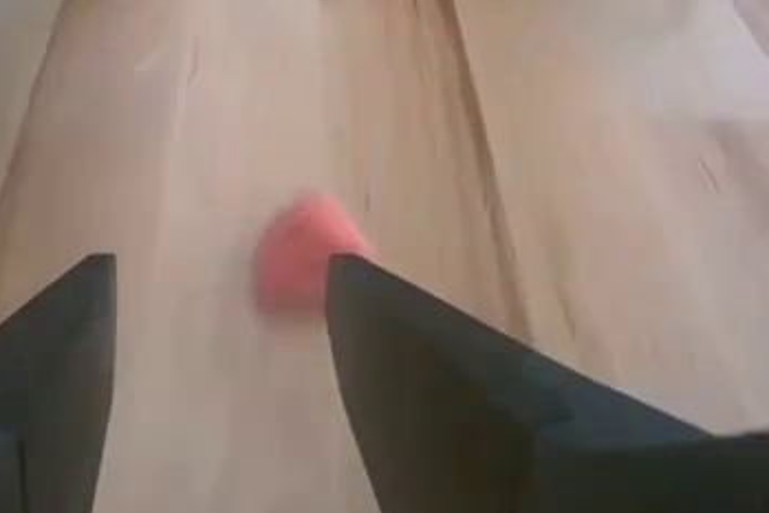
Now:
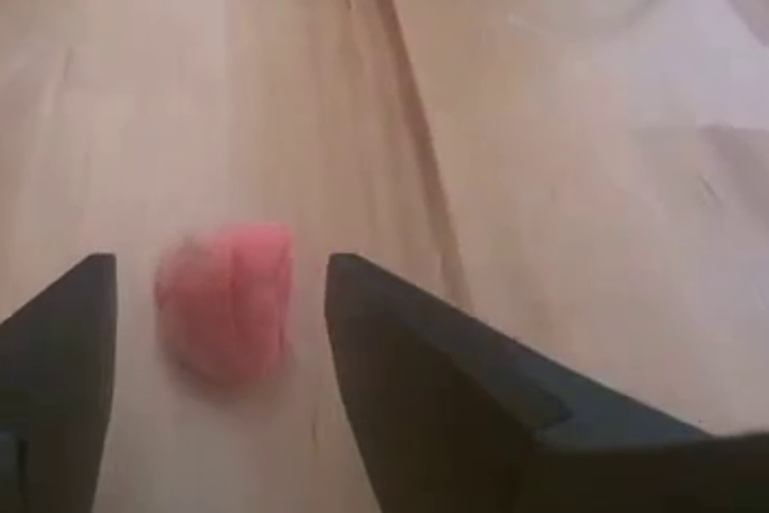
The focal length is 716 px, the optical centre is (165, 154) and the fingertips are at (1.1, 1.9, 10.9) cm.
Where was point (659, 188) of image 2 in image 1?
[673, 169]
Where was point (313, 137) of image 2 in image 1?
[390, 123]
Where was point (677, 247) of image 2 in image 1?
[683, 217]
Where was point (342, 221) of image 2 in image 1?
[411, 191]
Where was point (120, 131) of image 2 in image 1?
[237, 115]
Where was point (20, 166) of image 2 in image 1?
[162, 144]
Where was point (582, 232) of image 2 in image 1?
[606, 203]
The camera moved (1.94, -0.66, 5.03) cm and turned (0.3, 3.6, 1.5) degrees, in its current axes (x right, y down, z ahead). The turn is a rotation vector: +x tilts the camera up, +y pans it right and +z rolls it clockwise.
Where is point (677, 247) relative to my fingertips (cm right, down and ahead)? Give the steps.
Match in image 1: (683, 217)
Lens distortion: small
Corrected for the turn = (683, 217) rotated by (-0.3, -3.6, -1.5) degrees = (619, 206)
Parallax in x = 619 - 677 = -58 px
Pixels from centre = 619 - 165 = 454 px
Depth = (focal length * move right - pixels from centre * move ahead) / parallax = (716 * 1.94 - 454 * 5.03) / (-58) = (1389.04 - 2283.62) / (-58) = -894.58 / (-58) = 15.4 cm
Right of the camera: about 11.2 cm
Down from the camera: about 2.0 cm
From the fingertips = (right, down, depth) - fingertips = (11.2, 2.0, 15.4) - (1.1, 1.9, 10.9) = (10.1, 0.1, 4.5) cm
Would the fingertips close on that exact spot? no
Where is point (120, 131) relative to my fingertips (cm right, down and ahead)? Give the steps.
Match in image 1: (237, 115)
Lens distortion: small
Corrected for the turn = (237, 115) rotated by (-0.3, -3.6, -1.5) degrees = (191, 118)
Parallax in x = 191 - 120 = 71 px
Pixels from centre = 191 - 165 = 26 px
Depth = (focal length * move right - pixels from centre * move ahead) / parallax = (716 * 1.94 - 26 * 5.03) / 71 = (1389.04 - 130.78) / 71 = 1258.26 / 71 = 17.7 cm
Right of the camera = (x - centre x) * depth / focal length = (120 - 165) * 17.7 / 716 = -1.1 cm
Down from the camera = (y - centre y) * depth / focal length = (131 - 154) * 17.7 / 716 = -0.6 cm
From the fingertips = (right, down, depth) - fingertips = (-1.1, -0.6, 17.7) - (1.1, 1.9, 10.9) = (-2.2, -2.5, 6.8) cm
Would the fingertips close on that exact spot? no
